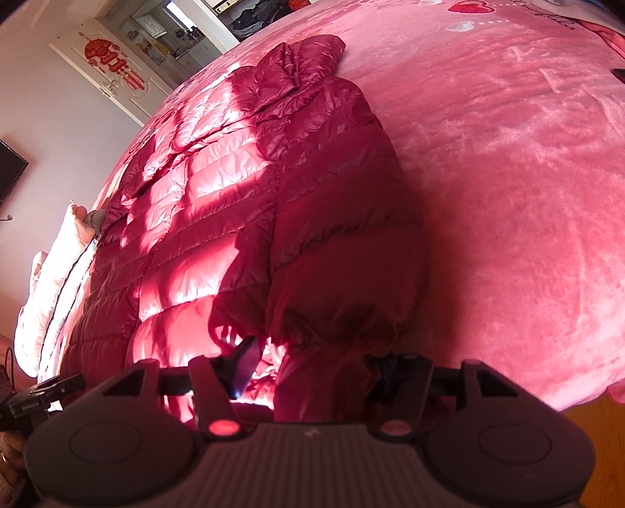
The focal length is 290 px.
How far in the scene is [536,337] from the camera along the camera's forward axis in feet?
0.355

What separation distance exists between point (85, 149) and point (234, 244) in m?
2.376

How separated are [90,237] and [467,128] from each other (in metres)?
0.679

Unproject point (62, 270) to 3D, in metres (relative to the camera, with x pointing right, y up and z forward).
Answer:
(-0.550, 0.011, 0.474)

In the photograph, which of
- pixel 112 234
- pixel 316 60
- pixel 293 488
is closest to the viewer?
pixel 293 488

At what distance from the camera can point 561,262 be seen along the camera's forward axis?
0.108 meters

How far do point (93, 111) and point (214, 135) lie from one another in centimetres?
247.2

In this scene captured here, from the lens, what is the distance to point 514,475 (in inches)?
1.42

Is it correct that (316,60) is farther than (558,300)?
Yes

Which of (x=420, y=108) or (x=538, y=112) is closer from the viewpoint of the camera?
(x=538, y=112)

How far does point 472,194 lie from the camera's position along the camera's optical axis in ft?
0.484

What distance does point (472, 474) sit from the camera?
0.039 metres

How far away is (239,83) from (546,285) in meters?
0.417

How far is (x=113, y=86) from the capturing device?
5.821 ft

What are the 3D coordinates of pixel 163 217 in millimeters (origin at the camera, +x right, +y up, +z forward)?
(-179, 70, 318)

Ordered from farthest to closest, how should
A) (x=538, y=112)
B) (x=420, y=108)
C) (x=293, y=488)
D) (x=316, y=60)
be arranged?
(x=316, y=60) > (x=420, y=108) > (x=538, y=112) > (x=293, y=488)

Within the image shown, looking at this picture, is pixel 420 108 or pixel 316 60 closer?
pixel 420 108

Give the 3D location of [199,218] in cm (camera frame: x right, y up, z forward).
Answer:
(-10.8, 5.4, 26.5)

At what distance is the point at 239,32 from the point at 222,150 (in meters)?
2.408

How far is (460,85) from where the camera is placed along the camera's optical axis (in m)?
0.202

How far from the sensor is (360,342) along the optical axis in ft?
0.407

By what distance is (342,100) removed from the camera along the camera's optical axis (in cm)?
20.8

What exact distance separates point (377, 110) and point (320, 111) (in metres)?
0.063
